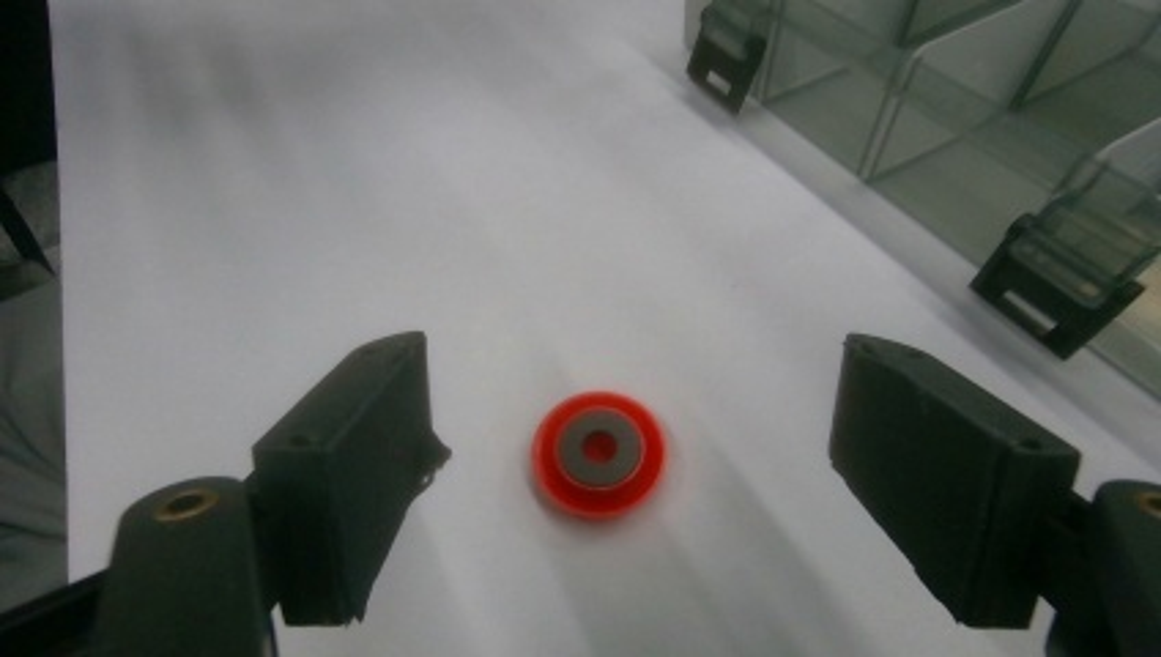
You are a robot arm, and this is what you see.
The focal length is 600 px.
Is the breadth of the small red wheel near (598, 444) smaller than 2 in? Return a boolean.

true

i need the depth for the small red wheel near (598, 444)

Depth: 13.0 cm.

